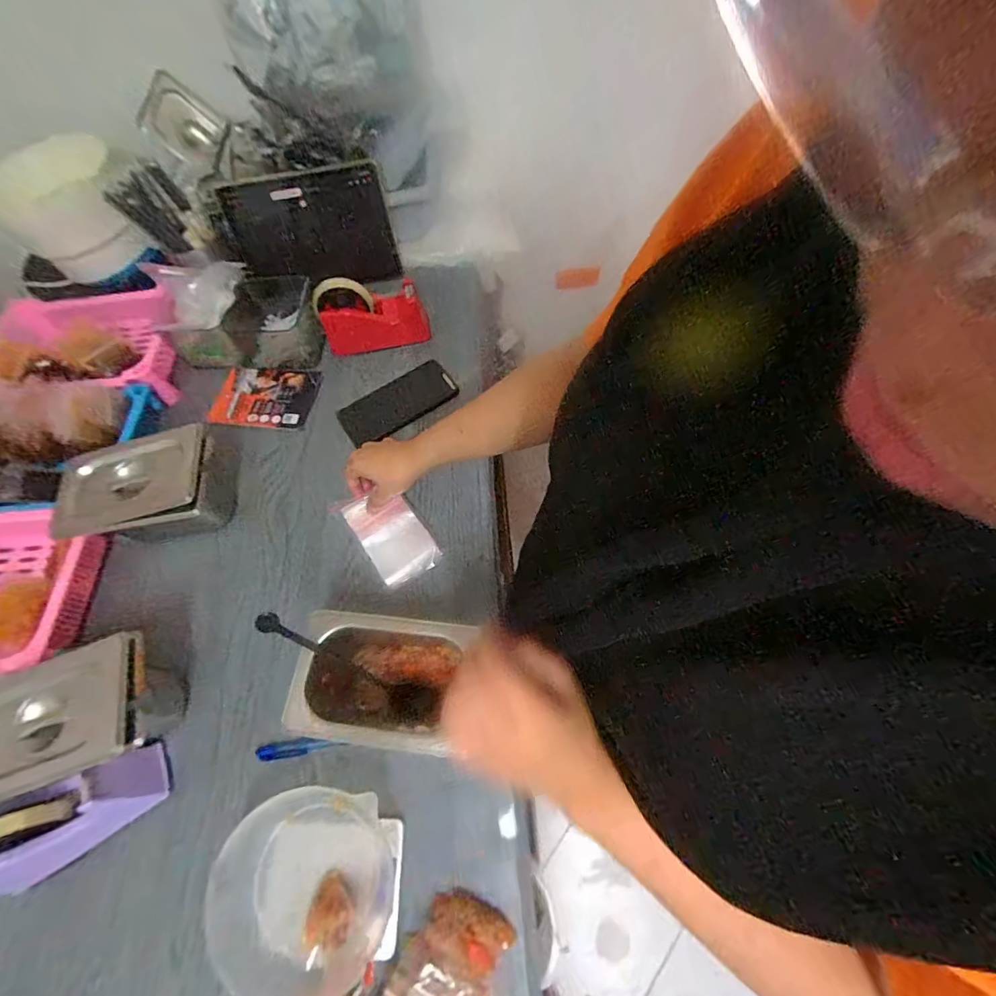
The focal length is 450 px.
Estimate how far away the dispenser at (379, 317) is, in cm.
68.2
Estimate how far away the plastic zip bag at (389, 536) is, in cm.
57.2
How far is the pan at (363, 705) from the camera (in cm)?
46.2
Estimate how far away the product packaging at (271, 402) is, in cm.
68.9
